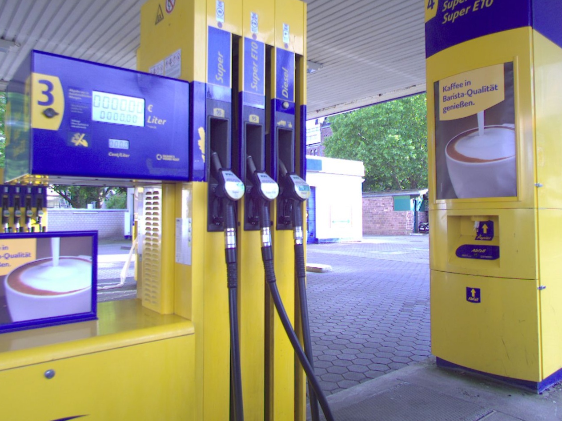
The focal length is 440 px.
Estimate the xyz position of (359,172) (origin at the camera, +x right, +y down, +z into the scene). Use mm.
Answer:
(4550, -2092, 25543)

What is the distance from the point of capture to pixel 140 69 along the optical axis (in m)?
1.29

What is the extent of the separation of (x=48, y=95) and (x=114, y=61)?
0.24 meters

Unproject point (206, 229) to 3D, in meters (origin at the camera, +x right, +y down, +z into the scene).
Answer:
(-3.50, 0.87, 20.70)

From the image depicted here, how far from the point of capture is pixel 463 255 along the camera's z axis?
58.3 ft

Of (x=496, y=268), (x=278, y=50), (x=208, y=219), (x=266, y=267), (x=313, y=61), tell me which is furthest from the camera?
(x=208, y=219)

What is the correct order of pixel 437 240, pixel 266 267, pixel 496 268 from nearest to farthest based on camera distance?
pixel 437 240, pixel 266 267, pixel 496 268

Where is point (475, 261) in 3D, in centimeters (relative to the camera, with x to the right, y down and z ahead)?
(661, 168, 1517)

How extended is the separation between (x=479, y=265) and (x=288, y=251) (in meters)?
6.56

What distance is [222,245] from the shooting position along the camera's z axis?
67.1 feet

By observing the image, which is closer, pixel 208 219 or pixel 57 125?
pixel 57 125

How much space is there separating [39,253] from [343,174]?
62.2 ft

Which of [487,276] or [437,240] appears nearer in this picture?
[437,240]

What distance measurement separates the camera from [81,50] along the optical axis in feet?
3.95

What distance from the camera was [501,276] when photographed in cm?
1123

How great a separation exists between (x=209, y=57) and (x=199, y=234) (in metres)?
20.3

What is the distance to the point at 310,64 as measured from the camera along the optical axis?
1.74m

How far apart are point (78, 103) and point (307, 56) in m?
0.90

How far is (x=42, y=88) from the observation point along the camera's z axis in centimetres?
130

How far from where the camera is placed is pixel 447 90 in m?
3.68

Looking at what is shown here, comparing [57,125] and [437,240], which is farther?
[437,240]

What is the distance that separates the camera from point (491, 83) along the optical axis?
342 centimetres

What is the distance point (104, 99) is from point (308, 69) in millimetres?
839
